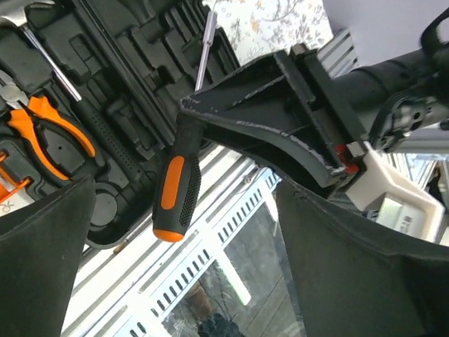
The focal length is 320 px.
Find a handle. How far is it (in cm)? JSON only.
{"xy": [89, 116], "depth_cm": 32.2}
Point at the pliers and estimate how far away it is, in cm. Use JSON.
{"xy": [25, 108], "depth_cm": 28.8}
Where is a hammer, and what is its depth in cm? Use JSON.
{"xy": [8, 12], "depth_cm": 27.6}
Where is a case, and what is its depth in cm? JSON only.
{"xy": [122, 27], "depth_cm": 34.9}
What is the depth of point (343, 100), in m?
0.209
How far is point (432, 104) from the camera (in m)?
0.219
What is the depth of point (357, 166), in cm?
20.1
